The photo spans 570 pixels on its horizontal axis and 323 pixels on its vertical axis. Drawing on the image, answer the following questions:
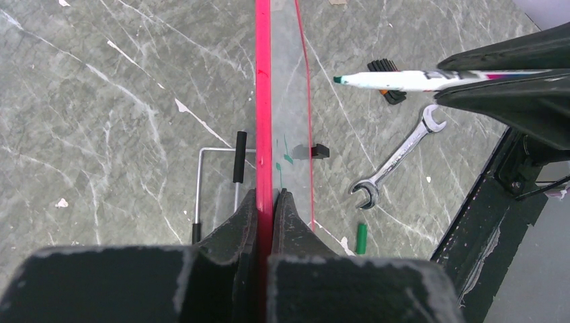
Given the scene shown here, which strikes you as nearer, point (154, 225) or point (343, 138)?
point (154, 225)

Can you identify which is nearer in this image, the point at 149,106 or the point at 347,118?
the point at 149,106

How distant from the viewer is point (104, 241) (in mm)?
336

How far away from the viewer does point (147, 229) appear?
349 millimetres

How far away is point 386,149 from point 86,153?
0.410 metres

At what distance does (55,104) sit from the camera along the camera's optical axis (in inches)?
13.53

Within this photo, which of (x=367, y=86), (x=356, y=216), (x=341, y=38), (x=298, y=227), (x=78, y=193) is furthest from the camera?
(x=341, y=38)

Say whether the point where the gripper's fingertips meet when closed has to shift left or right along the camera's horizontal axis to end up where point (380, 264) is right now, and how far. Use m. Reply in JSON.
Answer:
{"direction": "right", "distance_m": 0.017}

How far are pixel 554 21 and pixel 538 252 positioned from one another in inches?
18.39

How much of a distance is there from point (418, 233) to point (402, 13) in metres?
0.370

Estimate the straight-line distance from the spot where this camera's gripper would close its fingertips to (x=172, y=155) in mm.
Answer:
260

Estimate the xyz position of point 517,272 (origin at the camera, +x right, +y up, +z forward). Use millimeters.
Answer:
(385, -180, 472)

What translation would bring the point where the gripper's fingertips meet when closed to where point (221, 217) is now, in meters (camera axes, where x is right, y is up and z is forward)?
(-0.074, -0.051, 0.223)

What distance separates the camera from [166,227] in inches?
13.97

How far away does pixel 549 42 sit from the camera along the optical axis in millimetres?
118

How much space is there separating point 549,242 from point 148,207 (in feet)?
2.128

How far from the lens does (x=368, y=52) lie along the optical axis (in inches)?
18.36

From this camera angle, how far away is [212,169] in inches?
14.89

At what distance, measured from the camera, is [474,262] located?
1.492 feet

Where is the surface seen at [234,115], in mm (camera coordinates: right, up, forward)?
(-67, 65, 397)

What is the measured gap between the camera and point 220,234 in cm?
8.9

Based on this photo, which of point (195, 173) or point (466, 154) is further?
point (466, 154)

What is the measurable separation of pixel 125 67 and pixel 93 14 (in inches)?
3.17

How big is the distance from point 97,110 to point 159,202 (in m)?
0.136

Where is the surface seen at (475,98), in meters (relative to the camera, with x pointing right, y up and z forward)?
(0.088, 0.030, 0.132)

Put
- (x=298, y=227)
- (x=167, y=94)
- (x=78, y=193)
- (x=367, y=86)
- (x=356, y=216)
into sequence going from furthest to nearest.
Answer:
(x=356, y=216)
(x=167, y=94)
(x=78, y=193)
(x=367, y=86)
(x=298, y=227)

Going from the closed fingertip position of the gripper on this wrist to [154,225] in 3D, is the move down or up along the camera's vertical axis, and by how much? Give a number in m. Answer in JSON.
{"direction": "down", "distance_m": 0.058}
